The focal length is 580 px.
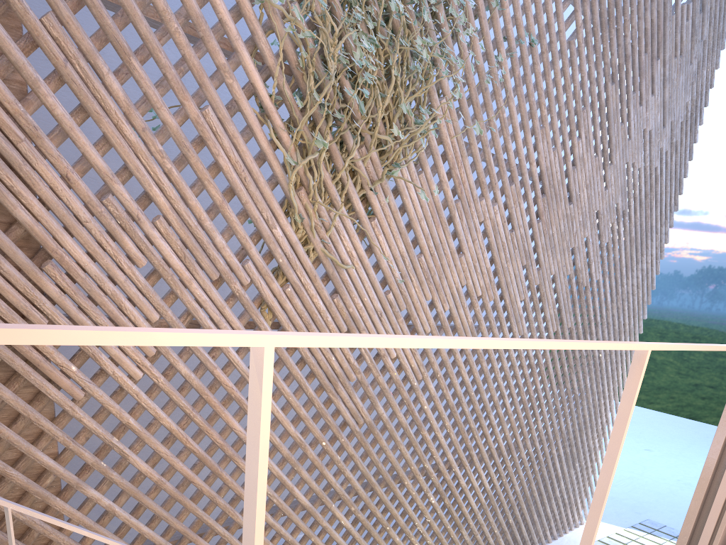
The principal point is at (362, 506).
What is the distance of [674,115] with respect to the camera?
12.5 ft

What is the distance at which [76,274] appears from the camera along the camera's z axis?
1517 mm

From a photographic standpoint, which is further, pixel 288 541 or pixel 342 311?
pixel 288 541

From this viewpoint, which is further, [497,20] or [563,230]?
[563,230]

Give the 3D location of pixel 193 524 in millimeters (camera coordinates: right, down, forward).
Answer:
(-625, 65, 2156)

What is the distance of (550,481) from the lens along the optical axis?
455 centimetres

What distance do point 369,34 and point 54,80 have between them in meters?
1.06

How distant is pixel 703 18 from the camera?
3.68m

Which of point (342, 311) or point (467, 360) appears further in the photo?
point (467, 360)

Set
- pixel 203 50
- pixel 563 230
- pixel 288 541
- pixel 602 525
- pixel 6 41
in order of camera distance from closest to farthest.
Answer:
1. pixel 6 41
2. pixel 203 50
3. pixel 288 541
4. pixel 563 230
5. pixel 602 525

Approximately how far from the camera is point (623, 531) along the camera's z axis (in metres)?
5.29

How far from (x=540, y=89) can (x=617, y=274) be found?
5.48ft

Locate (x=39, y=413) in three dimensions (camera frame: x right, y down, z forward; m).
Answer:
(-0.87, -0.25, 1.57)

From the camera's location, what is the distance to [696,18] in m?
3.58

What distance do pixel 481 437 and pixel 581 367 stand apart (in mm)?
1313

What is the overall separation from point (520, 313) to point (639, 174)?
4.96 feet

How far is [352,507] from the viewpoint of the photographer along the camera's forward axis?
2.71 meters

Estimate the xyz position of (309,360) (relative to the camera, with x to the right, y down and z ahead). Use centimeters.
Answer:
(-20, -56, 221)

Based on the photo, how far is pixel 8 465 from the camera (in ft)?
5.11

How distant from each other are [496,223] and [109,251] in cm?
193

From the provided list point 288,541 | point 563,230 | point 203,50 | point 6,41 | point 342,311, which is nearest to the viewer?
point 6,41

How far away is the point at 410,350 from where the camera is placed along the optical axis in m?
2.63

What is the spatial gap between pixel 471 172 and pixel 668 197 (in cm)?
254
